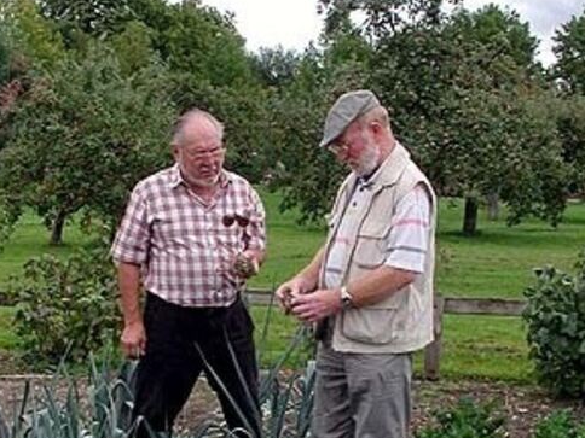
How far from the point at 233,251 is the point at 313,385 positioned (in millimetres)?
678

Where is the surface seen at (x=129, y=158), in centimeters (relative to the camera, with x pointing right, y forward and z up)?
(-159, 1189, 59)

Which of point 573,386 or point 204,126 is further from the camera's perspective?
point 573,386

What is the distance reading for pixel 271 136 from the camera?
14.1 metres

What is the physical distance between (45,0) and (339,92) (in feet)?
144

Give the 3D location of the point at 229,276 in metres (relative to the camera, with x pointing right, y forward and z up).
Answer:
(-0.23, 4.39, -0.21)

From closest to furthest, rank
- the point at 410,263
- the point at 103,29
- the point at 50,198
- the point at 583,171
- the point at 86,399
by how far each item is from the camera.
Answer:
the point at 410,263 < the point at 86,399 < the point at 50,198 < the point at 583,171 < the point at 103,29

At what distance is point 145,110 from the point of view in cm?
1267

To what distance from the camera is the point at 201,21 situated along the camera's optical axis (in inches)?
2061

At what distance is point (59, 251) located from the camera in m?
16.6

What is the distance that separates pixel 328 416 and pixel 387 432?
0.31 meters

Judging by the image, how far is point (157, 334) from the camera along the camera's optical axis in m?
4.42

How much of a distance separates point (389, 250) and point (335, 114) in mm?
457

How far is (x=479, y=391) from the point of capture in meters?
7.20

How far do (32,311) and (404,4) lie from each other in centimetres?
302

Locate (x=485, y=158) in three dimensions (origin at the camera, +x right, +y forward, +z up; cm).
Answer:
(127, 806, 40)

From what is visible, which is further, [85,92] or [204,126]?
[85,92]

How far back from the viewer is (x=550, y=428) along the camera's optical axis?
494cm

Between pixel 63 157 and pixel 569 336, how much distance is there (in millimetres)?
6880

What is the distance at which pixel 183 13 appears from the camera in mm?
51840

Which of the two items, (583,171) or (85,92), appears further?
(583,171)

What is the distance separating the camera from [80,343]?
733 centimetres

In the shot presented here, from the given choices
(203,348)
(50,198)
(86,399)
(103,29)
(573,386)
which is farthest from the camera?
(103,29)
